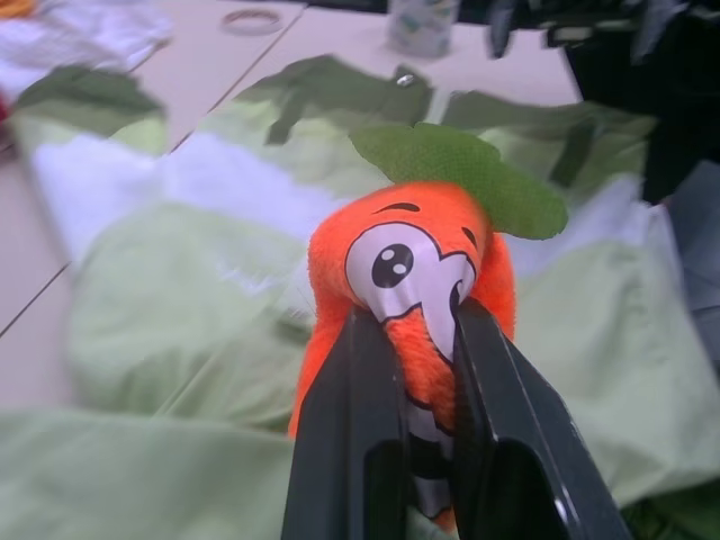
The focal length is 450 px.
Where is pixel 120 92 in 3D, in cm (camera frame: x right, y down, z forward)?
(-22.7, -17.3, 41.9)

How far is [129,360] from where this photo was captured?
0.667 ft

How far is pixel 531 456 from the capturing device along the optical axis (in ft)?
0.191

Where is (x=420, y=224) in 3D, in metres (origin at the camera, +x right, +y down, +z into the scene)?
(0.011, -0.009, 0.081)

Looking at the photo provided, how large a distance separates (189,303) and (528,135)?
316 mm

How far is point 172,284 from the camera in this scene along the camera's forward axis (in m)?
0.247

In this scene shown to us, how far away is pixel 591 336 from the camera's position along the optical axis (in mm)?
234

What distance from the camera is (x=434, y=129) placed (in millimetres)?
104

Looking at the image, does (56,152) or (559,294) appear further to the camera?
(56,152)

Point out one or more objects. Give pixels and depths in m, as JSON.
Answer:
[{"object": "green felt leaf", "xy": [461, 171], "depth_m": 0.102}]

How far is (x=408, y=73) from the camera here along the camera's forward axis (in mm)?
479

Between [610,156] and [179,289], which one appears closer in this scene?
[179,289]

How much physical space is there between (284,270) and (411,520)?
209mm

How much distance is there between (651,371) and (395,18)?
1.618 ft

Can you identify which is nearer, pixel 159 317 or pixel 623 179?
pixel 159 317

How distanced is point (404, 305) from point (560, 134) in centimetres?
38.5

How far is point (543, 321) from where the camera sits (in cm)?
23.8

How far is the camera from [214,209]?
30.9cm
